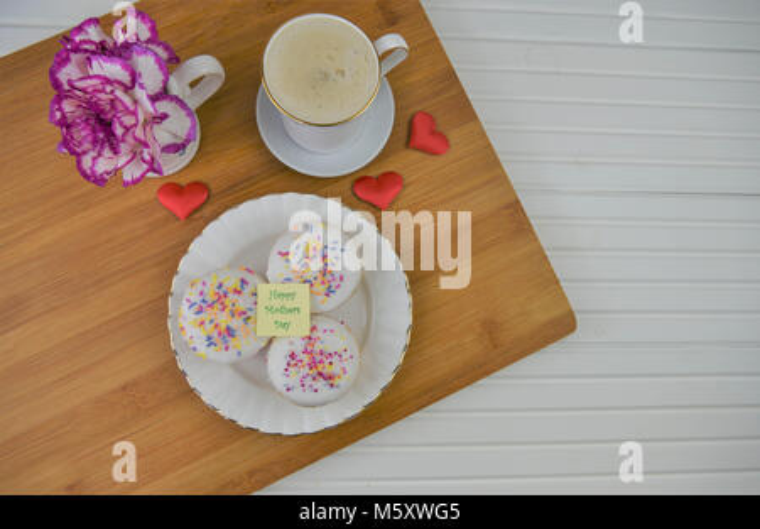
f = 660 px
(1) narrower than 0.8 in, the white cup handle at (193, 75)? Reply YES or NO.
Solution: NO
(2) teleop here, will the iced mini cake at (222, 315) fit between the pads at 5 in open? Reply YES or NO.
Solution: YES
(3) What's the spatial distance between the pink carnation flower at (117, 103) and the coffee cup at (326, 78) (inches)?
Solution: 5
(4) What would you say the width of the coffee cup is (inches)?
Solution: 3
